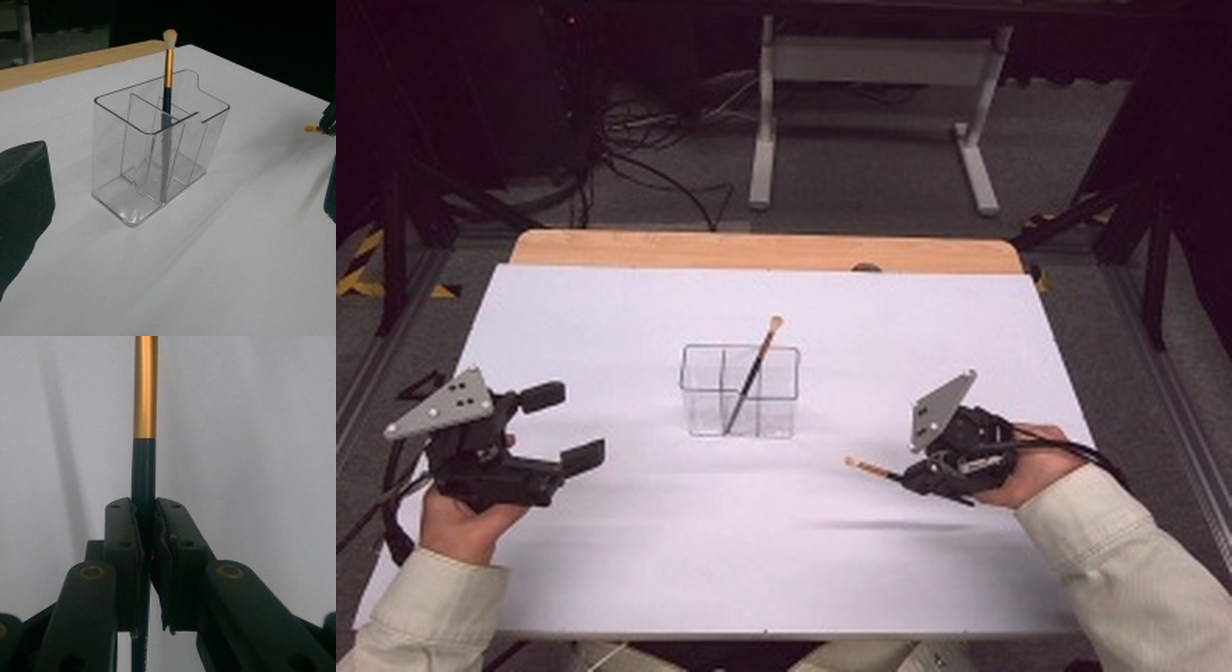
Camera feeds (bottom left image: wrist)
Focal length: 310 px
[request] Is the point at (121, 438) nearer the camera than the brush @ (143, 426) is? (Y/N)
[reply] N.
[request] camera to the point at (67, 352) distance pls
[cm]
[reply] 16.2 cm.
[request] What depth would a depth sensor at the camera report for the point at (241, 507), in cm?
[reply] 17.5 cm.
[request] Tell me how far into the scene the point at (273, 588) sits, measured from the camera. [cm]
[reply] 17.4 cm.
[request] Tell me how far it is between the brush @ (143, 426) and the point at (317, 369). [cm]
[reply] 15.4 cm.
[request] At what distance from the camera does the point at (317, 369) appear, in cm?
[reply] 19.3 cm.
